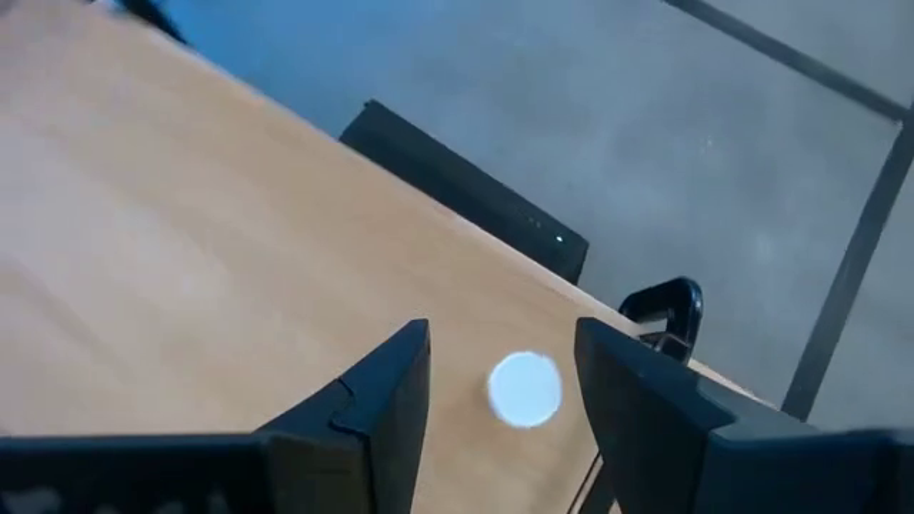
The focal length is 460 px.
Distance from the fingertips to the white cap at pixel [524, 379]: 0.066 metres.
